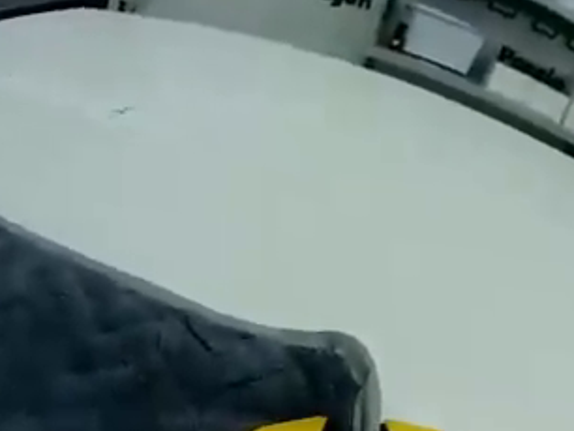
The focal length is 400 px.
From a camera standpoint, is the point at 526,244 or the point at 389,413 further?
the point at 526,244

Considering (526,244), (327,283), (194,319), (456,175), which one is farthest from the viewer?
(456,175)

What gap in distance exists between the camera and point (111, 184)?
217 millimetres

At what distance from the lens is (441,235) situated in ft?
0.828

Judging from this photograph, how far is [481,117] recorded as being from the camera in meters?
0.705

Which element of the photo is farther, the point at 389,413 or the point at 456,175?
the point at 456,175

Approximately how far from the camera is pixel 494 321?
7.34 inches

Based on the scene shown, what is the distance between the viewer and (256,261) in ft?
0.624

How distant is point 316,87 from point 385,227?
1.083ft

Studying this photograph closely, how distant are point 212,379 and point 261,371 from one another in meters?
0.018

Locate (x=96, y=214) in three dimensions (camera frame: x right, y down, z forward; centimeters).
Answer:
(-10.1, -0.2, 19.2)

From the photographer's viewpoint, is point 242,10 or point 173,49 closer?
point 173,49

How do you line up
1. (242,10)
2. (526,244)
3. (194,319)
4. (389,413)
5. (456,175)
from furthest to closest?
(242,10), (456,175), (526,244), (194,319), (389,413)

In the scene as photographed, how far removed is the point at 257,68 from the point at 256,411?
512 millimetres

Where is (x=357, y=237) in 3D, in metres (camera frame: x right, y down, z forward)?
(0.041, 0.013, 0.227)

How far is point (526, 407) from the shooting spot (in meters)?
0.139

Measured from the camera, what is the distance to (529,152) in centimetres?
57.2

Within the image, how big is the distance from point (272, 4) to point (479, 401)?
258.7 cm

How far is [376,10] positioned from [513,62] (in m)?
1.026

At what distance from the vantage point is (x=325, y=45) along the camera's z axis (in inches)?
92.29

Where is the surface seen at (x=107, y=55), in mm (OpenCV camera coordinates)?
(-250, -218, 472)

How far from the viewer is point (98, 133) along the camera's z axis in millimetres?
269

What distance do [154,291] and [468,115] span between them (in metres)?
0.687
